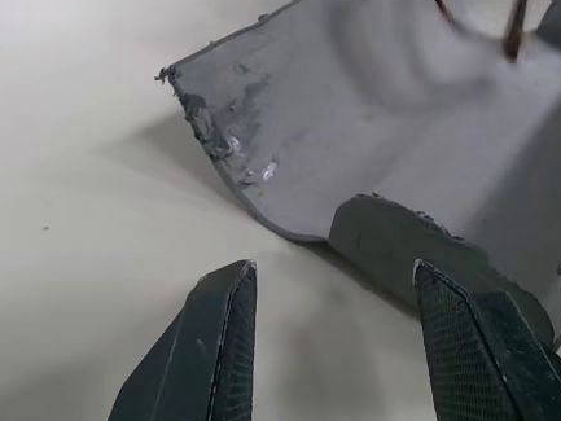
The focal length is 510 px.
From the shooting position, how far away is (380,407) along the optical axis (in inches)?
4.03

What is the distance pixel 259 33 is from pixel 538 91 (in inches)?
4.29

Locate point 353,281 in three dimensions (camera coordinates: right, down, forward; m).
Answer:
(0.018, 0.018, 0.126)

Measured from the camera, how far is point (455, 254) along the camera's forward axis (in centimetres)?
11.5

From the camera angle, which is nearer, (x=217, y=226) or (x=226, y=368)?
(x=226, y=368)

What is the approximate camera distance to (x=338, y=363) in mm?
110

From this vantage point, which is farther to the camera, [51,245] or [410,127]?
[410,127]

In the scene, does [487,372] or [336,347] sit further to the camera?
[336,347]

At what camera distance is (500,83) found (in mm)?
193

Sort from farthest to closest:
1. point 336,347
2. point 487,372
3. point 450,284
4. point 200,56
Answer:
1. point 200,56
2. point 336,347
3. point 450,284
4. point 487,372

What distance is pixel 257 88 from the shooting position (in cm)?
15.8

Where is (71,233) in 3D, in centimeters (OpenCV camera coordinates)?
(-5.5, 0.6, 13.5)

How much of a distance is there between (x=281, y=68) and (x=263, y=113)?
0.016 metres

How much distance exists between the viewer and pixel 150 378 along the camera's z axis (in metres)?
0.067

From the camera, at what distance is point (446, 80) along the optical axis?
0.635ft

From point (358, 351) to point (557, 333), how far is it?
4.4 centimetres

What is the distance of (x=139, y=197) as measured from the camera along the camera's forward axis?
14.4 centimetres

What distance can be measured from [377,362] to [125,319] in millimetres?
58

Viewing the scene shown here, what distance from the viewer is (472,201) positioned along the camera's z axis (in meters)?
0.151

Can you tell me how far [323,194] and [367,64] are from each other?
0.202 ft

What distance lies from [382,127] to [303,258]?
6.5 cm

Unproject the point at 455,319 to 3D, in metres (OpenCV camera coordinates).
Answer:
(0.029, 0.018, 0.083)

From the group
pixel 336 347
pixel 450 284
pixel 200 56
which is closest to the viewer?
pixel 450 284
